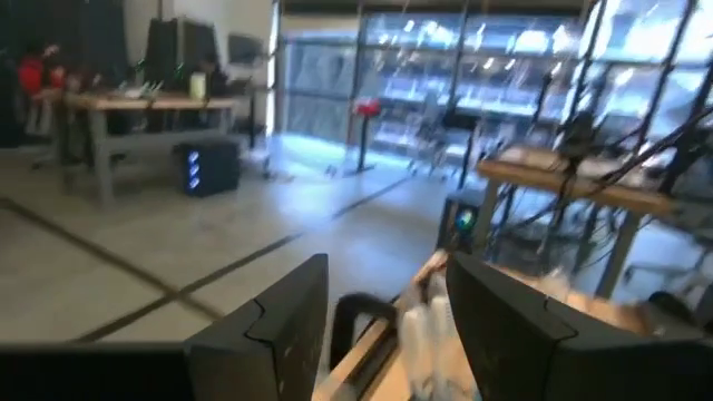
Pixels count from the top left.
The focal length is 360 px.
Find the distance between pixel (238, 77) and the camera. Answer in m. -> 3.86 m
Check whether pixel (263, 30) lies at a greater depth than pixel (77, 244). Yes or no? -> yes
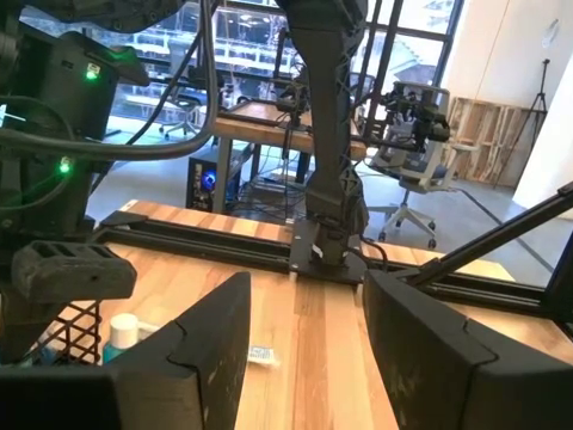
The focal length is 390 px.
Find the distance between pixel (515, 31) and the camera. Answer in m. -> 4.38 m
Check whether pixel (540, 80) lies at a greater depth than pixel (550, 238). Yes or no? -> yes
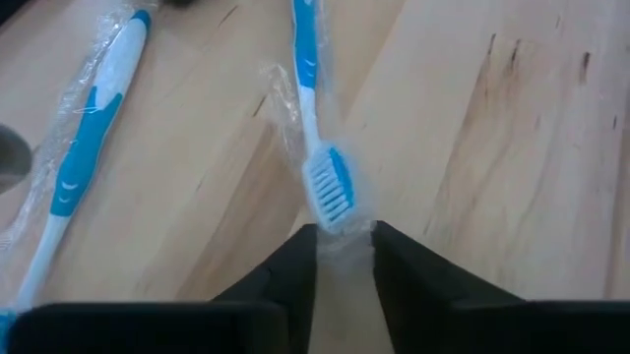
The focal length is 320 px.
Find the distance between pixel (423, 330) and the camera. Answer in m. -> 0.07 m
Check whether pixel (459, 287) lies at a greater depth than pixel (553, 77). Yes or no? -> no
